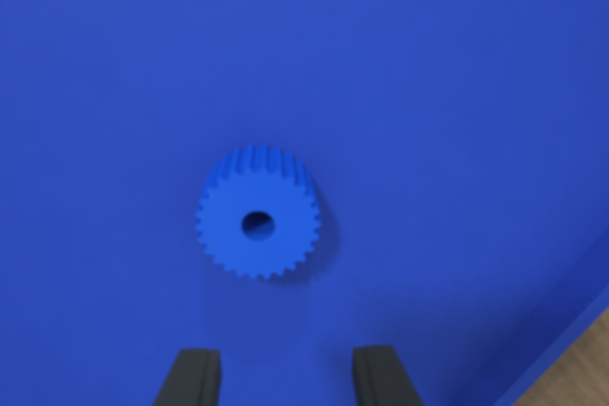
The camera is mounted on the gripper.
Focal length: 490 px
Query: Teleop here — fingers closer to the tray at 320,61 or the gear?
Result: the gear
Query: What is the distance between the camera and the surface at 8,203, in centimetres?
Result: 13.3 centimetres
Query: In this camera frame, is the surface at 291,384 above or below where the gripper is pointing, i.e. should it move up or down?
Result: down
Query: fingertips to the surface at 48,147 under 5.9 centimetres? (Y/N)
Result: N
